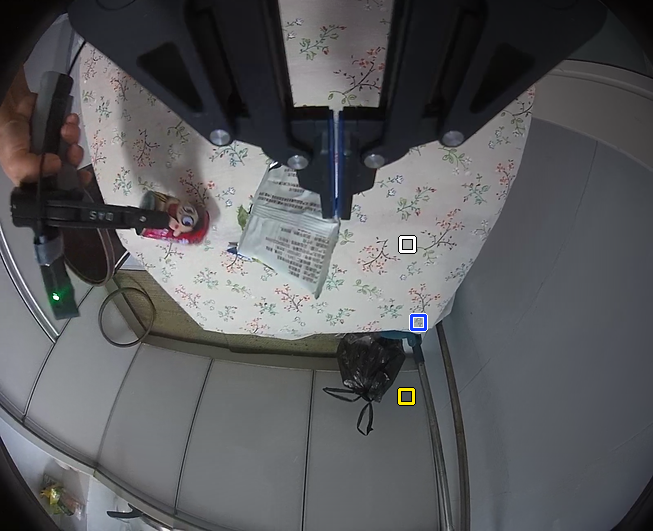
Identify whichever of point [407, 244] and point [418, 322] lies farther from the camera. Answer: Of point [407, 244] and point [418, 322], the more remote from the camera is point [418, 322].
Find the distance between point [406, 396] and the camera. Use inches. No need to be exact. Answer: The estimated depth of point [406, 396] from the camera is 31 in.
